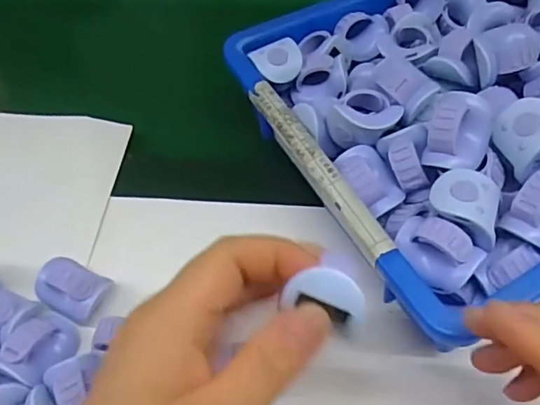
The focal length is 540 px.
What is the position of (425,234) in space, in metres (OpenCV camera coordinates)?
(0.076, 0.016, 0.262)

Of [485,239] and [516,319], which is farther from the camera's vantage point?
[485,239]

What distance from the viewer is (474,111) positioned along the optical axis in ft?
0.920

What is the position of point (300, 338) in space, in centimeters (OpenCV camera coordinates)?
(1.1, 4.8, 18.9)

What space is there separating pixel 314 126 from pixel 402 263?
3.89 inches

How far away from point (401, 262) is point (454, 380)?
7.8cm

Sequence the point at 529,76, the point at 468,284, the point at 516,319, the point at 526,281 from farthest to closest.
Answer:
the point at 529,76
the point at 468,284
the point at 526,281
the point at 516,319

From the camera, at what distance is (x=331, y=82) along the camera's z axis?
1.144 ft

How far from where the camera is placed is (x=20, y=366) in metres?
0.284

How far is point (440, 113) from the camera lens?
0.892ft

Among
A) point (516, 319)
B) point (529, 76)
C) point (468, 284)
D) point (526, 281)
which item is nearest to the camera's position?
point (516, 319)

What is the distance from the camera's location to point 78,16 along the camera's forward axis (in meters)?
1.647

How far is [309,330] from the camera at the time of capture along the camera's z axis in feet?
0.622

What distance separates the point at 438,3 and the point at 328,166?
0.177 m

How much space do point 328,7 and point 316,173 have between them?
0.520 feet

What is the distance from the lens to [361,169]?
0.292 metres

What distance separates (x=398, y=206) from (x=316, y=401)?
113mm

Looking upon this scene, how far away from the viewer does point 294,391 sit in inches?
11.26

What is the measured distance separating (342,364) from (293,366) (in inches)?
4.37

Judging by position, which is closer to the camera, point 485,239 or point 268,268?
point 268,268

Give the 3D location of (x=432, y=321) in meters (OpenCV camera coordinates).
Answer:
(0.074, 0.054, 0.245)

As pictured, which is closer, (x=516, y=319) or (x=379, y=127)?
(x=516, y=319)

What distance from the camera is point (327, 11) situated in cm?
38.7
